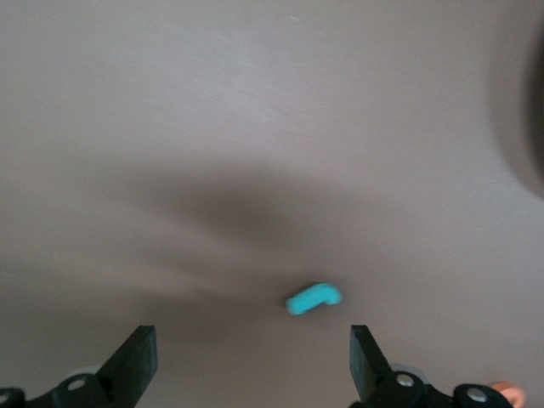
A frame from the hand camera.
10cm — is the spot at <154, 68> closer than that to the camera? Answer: No
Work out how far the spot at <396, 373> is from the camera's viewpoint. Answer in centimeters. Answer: About 10.8cm
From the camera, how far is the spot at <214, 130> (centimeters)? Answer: About 20.2cm
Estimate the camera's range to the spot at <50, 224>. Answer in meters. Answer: About 0.203m
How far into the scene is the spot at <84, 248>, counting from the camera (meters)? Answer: About 0.208m
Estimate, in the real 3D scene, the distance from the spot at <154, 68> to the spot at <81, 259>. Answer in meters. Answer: About 0.128m
